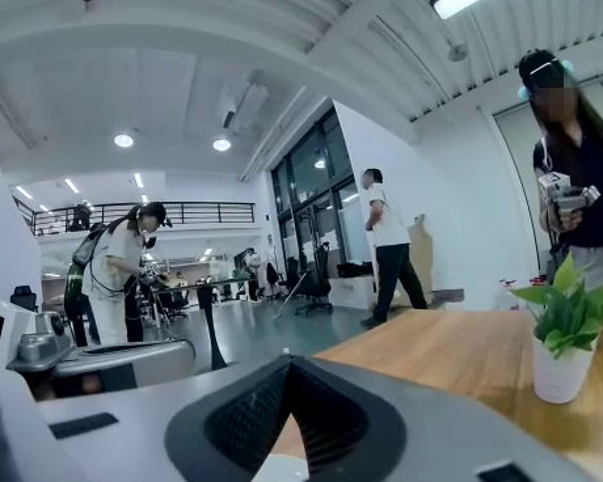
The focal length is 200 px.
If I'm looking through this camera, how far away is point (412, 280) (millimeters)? That's 2170 millimeters.
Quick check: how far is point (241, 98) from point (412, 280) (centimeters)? That's roughly 568.1 centimeters.
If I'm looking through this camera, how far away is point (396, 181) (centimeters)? Close to 307.1 centimeters.
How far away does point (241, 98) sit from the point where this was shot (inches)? It's roughly 182.9 inches from the lens.
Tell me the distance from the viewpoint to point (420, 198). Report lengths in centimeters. I'd estimate 278.7 centimeters.
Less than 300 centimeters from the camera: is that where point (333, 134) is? nope
